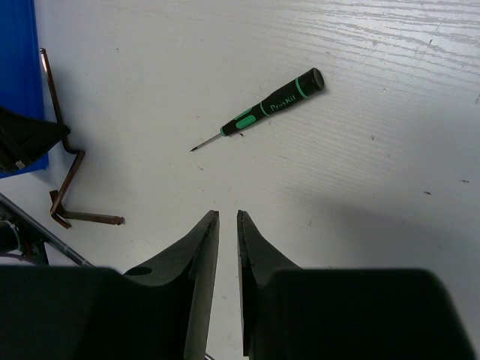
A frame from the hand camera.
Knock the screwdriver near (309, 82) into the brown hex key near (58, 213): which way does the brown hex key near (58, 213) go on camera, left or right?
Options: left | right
left
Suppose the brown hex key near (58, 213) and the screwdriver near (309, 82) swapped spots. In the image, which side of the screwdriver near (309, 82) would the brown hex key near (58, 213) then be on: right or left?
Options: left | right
right
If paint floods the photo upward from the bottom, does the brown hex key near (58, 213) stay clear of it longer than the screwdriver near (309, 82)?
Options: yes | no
no
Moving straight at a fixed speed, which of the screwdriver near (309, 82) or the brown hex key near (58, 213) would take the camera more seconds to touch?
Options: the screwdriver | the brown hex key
the brown hex key
